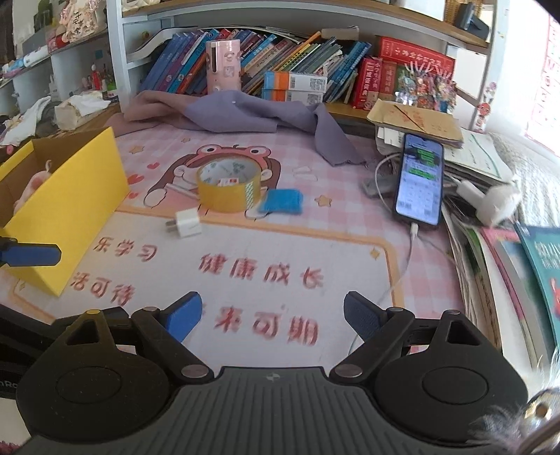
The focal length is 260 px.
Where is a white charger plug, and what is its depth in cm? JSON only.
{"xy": [187, 224], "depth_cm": 30.2}
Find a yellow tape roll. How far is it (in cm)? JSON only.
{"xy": [229, 189], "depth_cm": 32.3}
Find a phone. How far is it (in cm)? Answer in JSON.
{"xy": [420, 182], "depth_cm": 34.1}
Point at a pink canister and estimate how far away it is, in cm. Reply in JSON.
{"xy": [224, 67], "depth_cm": 50.6}
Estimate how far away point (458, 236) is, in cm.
30.7
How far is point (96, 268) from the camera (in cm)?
27.2
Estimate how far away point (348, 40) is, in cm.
51.9
